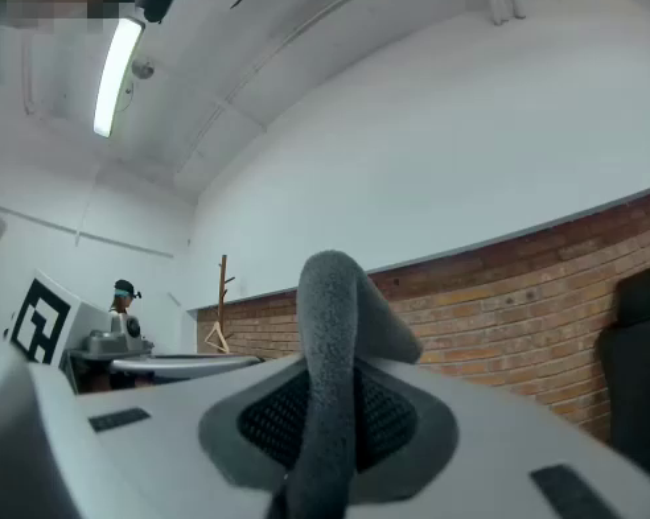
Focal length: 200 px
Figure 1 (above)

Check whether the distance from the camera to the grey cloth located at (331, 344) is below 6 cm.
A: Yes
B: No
B
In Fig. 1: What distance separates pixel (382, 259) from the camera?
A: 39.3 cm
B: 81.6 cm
B
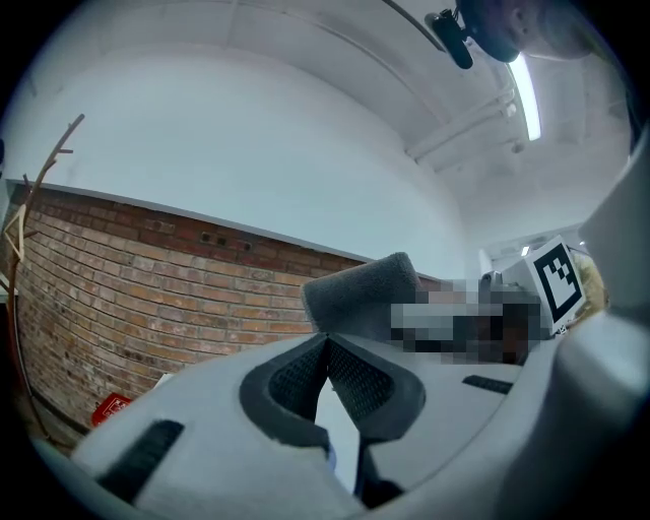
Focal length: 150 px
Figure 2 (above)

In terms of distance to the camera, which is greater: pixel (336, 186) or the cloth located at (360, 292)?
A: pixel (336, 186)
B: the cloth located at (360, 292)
A
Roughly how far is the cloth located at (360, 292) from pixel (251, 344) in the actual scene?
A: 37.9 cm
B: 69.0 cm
B
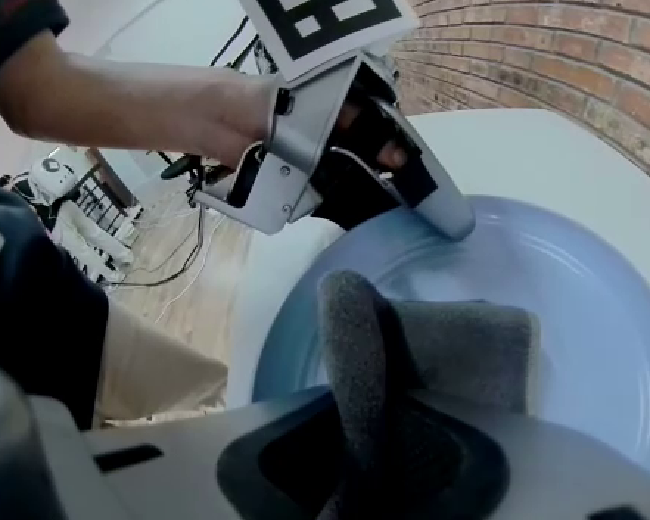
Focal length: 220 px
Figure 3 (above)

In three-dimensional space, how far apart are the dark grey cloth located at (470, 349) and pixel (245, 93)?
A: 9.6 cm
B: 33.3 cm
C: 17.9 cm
C
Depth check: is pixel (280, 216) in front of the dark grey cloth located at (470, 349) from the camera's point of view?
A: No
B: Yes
A
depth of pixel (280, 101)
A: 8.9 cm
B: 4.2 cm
A
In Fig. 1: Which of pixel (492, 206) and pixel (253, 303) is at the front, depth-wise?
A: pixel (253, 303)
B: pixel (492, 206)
B
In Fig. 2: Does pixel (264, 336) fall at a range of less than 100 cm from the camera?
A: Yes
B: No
A
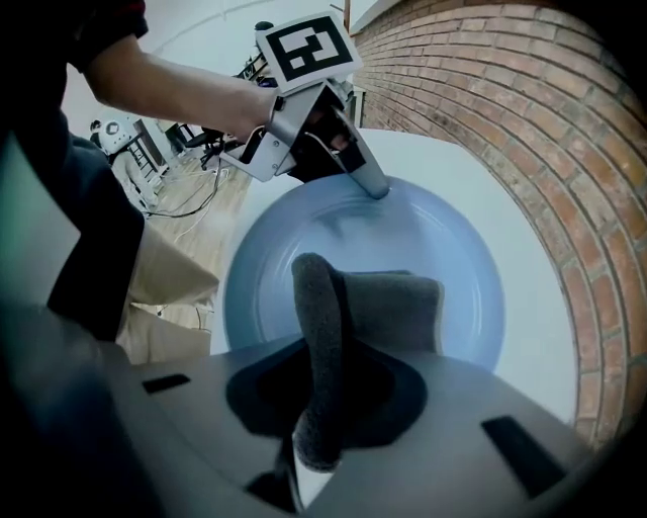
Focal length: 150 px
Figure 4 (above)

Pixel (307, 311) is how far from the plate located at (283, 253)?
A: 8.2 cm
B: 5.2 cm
A
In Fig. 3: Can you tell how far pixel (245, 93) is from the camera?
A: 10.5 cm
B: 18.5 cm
A
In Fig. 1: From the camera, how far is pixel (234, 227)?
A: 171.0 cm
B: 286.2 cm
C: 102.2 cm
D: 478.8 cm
A
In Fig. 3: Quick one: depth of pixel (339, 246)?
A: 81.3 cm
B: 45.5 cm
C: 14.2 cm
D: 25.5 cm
C
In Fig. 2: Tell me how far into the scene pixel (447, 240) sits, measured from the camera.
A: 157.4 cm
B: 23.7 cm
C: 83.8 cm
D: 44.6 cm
A
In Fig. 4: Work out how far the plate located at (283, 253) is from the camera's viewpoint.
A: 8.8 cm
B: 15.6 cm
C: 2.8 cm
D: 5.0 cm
B
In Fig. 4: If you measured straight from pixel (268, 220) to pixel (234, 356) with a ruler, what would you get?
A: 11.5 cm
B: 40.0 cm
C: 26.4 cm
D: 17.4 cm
A
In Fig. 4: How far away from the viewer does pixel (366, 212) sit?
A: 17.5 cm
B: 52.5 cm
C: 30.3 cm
A
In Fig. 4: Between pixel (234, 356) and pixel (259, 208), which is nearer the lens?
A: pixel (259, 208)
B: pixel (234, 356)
B
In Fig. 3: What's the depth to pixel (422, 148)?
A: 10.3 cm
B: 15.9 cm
A
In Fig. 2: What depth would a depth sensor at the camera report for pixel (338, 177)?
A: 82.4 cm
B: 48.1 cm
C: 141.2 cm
A
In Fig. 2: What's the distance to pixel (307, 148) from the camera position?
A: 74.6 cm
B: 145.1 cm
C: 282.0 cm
A
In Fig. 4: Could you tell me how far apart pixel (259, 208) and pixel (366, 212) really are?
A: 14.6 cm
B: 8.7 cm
A
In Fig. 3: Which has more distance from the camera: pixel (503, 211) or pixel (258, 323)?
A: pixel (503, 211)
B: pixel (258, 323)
B
